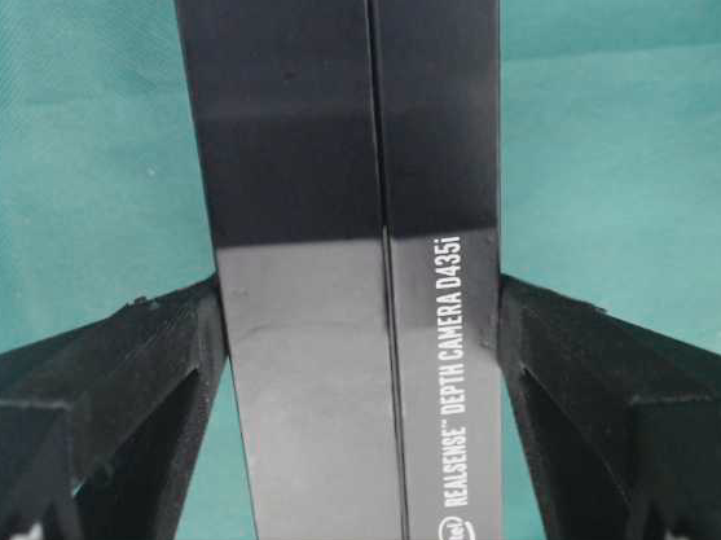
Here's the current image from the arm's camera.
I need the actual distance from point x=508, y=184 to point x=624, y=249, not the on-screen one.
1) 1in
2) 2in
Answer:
2
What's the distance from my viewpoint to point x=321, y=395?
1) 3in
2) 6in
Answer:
2
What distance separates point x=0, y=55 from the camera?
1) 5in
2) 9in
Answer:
2
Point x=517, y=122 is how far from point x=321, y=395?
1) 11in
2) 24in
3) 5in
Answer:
3
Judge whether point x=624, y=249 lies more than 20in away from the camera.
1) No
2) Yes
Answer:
1
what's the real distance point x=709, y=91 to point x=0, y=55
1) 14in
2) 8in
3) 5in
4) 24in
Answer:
2
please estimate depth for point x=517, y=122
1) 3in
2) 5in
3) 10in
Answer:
3
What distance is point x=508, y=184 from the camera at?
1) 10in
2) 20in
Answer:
1
